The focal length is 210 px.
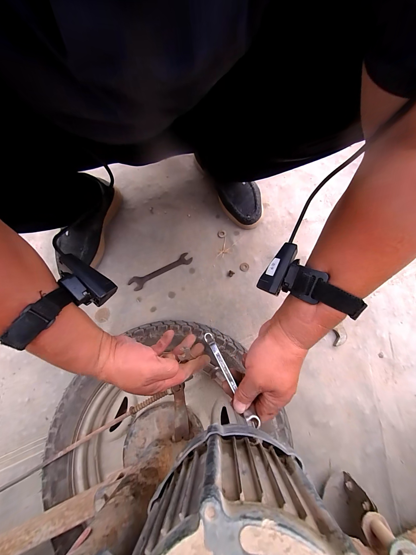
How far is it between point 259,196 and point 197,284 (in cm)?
27.2

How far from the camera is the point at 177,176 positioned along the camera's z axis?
1.922 ft

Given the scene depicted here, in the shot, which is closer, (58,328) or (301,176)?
(58,328)

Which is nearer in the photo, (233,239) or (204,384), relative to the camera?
(204,384)

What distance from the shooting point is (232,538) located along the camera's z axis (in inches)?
3.90

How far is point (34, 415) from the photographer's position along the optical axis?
45.3cm

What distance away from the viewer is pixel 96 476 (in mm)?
383

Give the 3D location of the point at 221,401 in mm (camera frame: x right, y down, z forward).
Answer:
(27, 247, 418)

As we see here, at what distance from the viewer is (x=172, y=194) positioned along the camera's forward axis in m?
0.57

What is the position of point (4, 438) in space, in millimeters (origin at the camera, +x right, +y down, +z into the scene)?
(-427, 338, 442)

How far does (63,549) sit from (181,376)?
0.34 metres

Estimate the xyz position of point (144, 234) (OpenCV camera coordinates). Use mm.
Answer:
(-162, -112, 541)

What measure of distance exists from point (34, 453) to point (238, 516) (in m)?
0.57

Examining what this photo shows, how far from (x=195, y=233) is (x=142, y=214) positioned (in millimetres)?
149

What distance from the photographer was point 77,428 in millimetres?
382

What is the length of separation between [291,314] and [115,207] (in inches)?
20.52

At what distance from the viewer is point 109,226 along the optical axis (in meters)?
0.55

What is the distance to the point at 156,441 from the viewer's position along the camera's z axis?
1.102 ft

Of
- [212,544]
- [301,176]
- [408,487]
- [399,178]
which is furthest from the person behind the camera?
[301,176]

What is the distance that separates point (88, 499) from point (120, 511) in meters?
0.14

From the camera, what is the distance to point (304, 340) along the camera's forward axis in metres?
0.23

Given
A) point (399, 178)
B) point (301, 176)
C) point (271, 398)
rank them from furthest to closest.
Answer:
point (301, 176) → point (271, 398) → point (399, 178)

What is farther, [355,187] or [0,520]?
[0,520]
